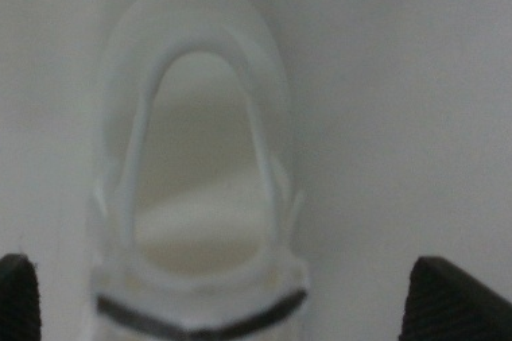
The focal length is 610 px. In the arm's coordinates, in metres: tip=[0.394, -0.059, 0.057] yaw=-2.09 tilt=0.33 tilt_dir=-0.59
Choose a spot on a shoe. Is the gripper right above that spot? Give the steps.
Shoe: at (200, 279)
Where the gripper would land: (216, 297)
Offset right in the picture ~ -0.003 m
Offset up in the picture ~ 0.002 m
Picture right, in the arm's axes = (cos(yaw), sin(yaw)) = (cos(-2.09), sin(-2.09)) = (-0.496, -0.868)
Picture up, in the arm's axes = (-sin(yaw), cos(yaw)) = (0.868, -0.496)
Move = offset right * picture right + offset up * picture up = -0.003 * (-0.496, -0.868) + 0.002 * (0.868, -0.496) = (0.003, 0.002) m
Goal = tip + move = (0.394, -0.059) + (0.003, 0.002) = (0.397, -0.057) m
Length of the move = sqrt(0.003**2 + 0.002**2) = 0.004 m
Lined up (within 0.02 m)? 0.004 < 0.02, so yes
